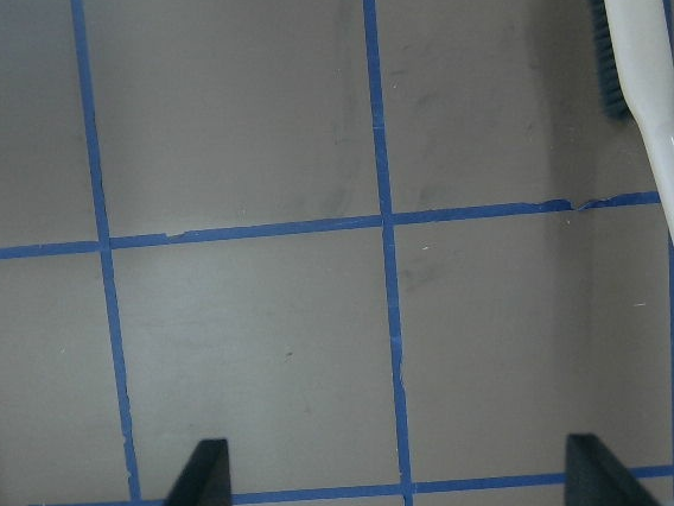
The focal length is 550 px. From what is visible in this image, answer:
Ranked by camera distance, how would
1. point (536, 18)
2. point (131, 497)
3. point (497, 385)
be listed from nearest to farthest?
point (536, 18), point (497, 385), point (131, 497)

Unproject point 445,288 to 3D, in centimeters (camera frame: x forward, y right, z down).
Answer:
(46.8, 9.3, 3.0)

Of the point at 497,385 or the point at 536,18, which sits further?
the point at 497,385

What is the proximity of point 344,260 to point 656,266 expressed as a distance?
26.4cm

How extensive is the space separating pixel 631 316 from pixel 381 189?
9.42 inches

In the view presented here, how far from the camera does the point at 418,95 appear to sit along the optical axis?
1.479 feet

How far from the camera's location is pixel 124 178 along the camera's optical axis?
0.48m

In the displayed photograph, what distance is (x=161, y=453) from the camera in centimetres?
50.4

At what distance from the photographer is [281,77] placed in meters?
0.46

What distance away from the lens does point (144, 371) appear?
496 millimetres

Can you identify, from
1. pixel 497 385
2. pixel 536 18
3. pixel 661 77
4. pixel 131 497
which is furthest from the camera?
pixel 131 497

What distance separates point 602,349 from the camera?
18.25 inches

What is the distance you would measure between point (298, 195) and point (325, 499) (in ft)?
0.90

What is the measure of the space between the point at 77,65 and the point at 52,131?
0.195 feet

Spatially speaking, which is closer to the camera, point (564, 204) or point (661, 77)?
point (661, 77)

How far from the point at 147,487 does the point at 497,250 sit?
1.246 ft

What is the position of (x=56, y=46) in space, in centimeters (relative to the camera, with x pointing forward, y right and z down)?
(46.8, -23.6, -17.4)

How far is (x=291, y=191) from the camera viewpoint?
0.47 metres

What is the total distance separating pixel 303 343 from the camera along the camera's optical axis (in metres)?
0.48

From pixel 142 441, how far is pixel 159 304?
0.13 metres

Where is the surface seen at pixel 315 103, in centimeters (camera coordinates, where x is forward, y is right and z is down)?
(45.8, -1.8, -12.4)

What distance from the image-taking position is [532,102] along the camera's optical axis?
0.45 m
